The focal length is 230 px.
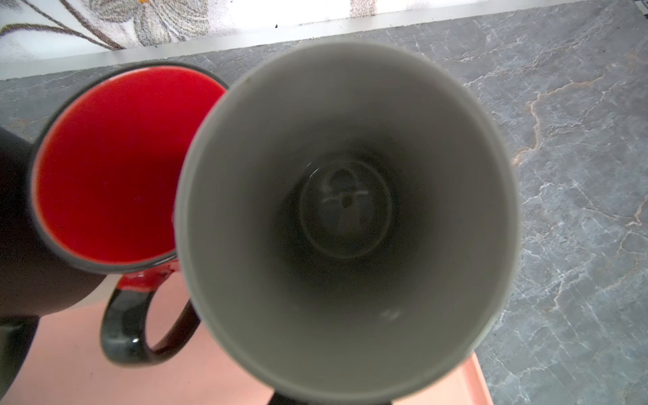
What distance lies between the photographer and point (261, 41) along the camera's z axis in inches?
9.58

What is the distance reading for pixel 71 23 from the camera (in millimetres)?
219

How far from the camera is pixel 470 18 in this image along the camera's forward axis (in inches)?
9.78

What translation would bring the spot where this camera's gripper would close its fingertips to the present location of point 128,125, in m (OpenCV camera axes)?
(-0.099, -0.085, 0.016)

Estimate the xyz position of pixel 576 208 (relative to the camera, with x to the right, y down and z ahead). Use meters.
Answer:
(0.204, 0.006, 0.189)

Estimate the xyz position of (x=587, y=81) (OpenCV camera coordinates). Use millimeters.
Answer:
(258, -112, 228)

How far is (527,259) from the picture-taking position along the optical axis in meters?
0.175

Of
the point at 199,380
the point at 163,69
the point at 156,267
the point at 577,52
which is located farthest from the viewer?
the point at 577,52

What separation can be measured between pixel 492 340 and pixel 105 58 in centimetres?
42.5

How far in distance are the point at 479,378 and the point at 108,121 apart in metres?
0.240

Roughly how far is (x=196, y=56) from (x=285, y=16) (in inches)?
4.14

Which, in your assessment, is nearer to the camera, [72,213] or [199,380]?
[72,213]

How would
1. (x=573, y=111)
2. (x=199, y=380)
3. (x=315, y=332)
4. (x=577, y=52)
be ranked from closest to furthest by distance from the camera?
(x=315, y=332), (x=199, y=380), (x=573, y=111), (x=577, y=52)

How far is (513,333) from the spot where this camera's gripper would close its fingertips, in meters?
0.150

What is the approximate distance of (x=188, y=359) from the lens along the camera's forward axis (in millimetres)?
146

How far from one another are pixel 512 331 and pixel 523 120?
0.172 m

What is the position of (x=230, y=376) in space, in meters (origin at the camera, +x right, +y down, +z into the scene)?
(-0.065, 0.106, 0.144)

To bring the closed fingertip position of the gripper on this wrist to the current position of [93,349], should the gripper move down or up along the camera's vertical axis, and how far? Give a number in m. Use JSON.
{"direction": "down", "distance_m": 0.039}

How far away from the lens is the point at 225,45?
24.2 cm

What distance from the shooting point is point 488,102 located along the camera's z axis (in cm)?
21.6

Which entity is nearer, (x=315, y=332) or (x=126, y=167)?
(x=315, y=332)

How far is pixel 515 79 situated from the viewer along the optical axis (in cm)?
22.5

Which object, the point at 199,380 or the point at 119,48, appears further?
the point at 119,48

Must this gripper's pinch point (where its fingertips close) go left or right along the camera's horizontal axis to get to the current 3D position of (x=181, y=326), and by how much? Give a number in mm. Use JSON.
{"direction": "left", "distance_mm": 71}

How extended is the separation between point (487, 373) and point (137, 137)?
0.250 meters

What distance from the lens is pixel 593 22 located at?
0.830ft

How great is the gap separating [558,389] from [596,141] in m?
0.202
